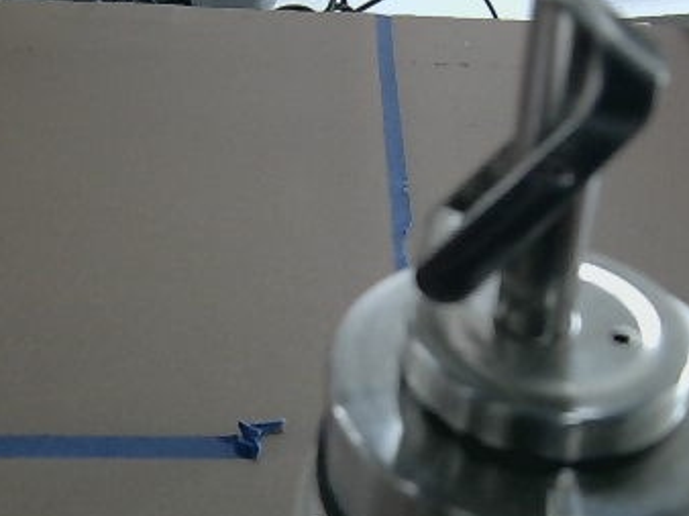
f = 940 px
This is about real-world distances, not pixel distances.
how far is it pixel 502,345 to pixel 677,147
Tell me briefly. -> Just about 44.9 cm.
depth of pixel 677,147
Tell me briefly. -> Looks like 51.4 cm.
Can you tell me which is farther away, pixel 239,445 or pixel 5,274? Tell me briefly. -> Farther: pixel 5,274
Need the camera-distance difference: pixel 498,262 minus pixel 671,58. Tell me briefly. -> Something like -51.5 cm.
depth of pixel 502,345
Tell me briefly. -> Approximately 10.2 cm.
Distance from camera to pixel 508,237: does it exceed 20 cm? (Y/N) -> N
